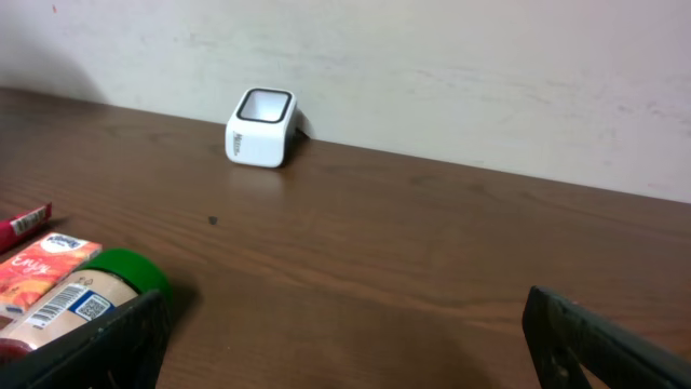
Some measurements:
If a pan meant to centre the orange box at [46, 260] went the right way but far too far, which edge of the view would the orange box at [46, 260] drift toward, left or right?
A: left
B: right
B
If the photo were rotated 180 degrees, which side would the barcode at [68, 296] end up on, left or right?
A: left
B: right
B
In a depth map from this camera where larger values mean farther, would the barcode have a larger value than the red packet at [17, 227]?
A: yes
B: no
B
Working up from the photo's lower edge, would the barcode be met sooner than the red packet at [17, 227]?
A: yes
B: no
A
